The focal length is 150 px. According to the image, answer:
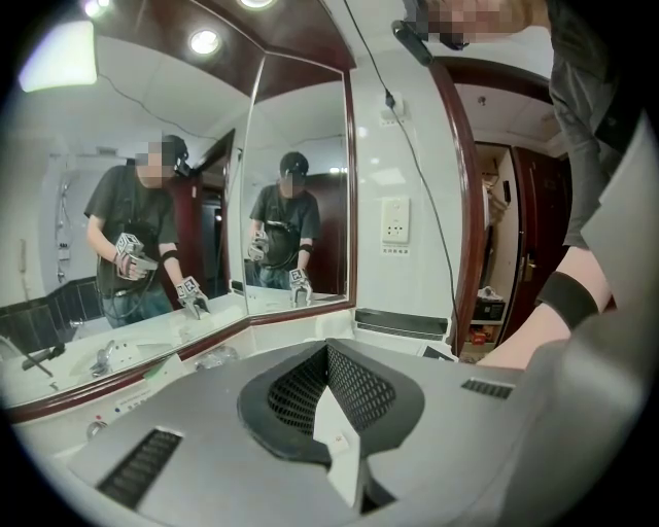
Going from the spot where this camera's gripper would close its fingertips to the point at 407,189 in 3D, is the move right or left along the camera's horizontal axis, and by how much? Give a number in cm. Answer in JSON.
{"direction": "right", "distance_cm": 26.5}

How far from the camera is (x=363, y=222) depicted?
1.757 feet

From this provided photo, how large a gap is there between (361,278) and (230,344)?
481mm

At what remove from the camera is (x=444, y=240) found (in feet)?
1.398

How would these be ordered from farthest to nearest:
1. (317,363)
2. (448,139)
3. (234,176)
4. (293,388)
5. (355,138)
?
(234,176) > (355,138) > (448,139) > (317,363) > (293,388)

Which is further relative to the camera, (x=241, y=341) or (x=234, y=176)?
(x=234, y=176)

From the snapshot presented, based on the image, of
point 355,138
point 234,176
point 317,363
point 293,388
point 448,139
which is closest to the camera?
point 293,388

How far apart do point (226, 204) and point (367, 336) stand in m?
1.111

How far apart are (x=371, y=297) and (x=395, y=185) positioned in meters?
0.411

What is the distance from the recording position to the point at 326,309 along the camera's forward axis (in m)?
0.530

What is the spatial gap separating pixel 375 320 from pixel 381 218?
0.379 m

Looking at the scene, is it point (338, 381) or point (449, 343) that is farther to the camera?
point (449, 343)

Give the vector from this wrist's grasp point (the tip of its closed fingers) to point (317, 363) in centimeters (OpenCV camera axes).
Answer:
(-1.3, 1.3, -2.1)

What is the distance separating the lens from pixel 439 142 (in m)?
0.374

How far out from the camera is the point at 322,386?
92 millimetres

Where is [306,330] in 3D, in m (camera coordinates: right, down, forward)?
(-0.066, 0.244, 0.503)

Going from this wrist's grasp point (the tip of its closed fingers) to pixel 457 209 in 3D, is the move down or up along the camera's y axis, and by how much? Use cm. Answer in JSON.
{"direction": "up", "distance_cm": 21.5}

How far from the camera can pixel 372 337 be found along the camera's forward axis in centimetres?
53.8

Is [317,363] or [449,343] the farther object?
[449,343]

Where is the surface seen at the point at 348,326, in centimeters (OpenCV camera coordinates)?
(8.3, 24.0, 52.7)

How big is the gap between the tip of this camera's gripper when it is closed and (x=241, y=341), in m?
0.428

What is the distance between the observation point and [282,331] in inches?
18.62

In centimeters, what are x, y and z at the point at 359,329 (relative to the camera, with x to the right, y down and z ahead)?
(13.9, 28.2, 58.6)

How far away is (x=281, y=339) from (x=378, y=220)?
1.708 ft

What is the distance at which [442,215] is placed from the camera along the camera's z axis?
417 millimetres

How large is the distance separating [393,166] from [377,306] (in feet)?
1.668

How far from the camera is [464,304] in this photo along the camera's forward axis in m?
0.392
